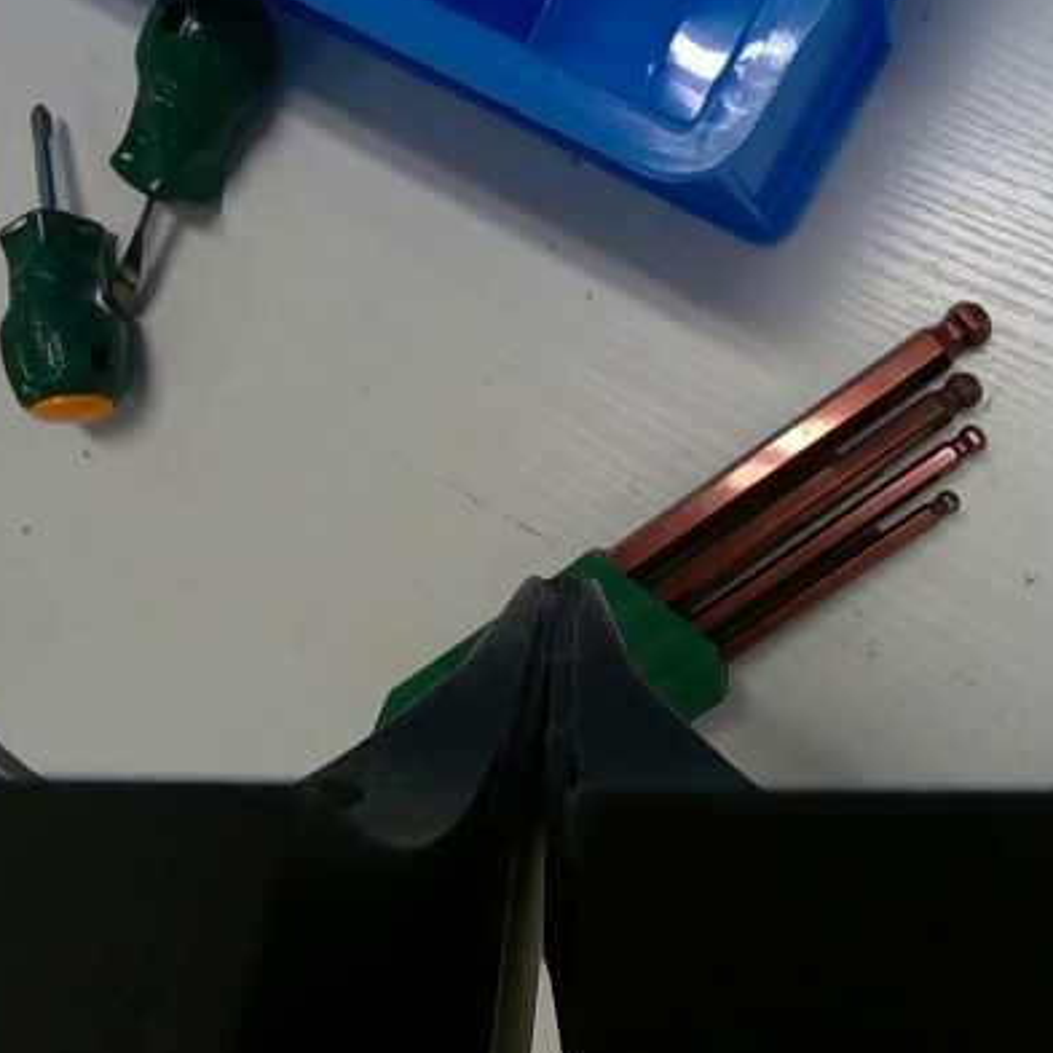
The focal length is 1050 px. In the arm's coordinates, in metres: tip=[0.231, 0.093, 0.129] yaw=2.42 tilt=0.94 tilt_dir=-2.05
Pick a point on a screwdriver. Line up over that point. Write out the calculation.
Screwdriver: at (210, 41)
Where the gripper would land: (720, 561)
Gap right in the image ≈ -0.134 m
Gap up in the image ≈ 0.134 m
Image right, in the arm's axes = (cos(yaw), sin(yaw)) = (cos(2.42), sin(2.42)) = (-0.751, 0.661)
Image up, in the arm's axes = (-sin(yaw), cos(yaw)) = (-0.661, -0.751)
Move = gap right × image right + gap up × image up = -0.134 × (-0.751, 0.661) + 0.134 × (-0.661, -0.751) = (0.012, -0.189) m
New position = tip + move = (0.231, 0.093) + (0.012, -0.189) = (0.243, -0.096) m
Length of the move = √(0.012² + (-0.189)²) = 0.189 m
Lined up before the move (within 0.02 m)? 0.189 ≥ 0.02, so no
